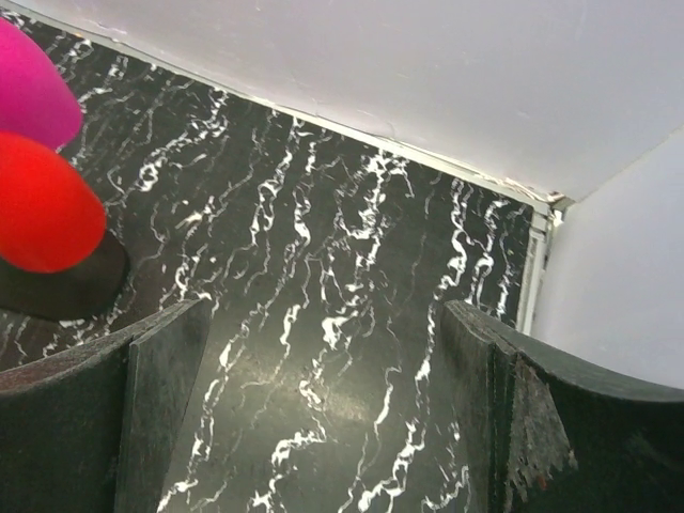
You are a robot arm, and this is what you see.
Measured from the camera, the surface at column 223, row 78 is 0.635 m away.
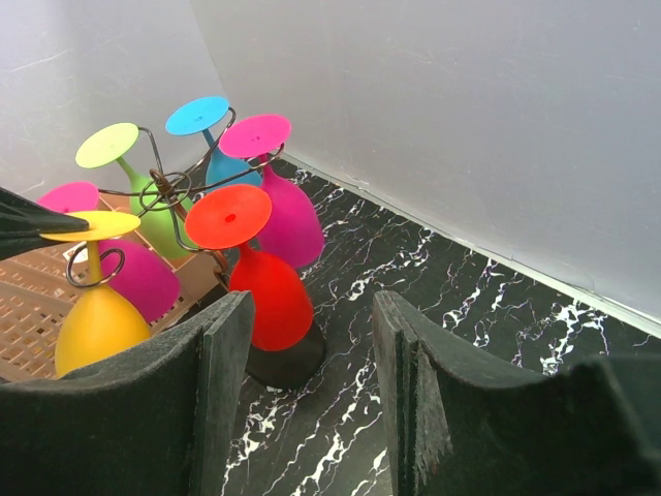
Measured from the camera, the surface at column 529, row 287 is 0.630 m away.
